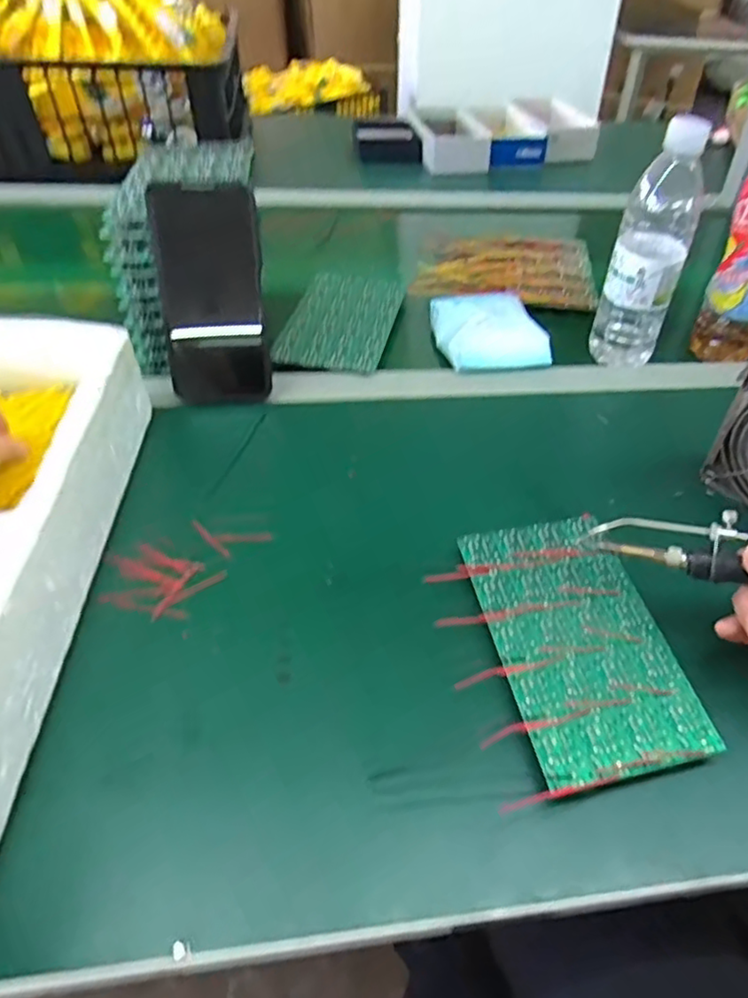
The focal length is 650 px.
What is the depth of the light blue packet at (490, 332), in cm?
63.3
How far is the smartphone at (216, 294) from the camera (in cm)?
51.8
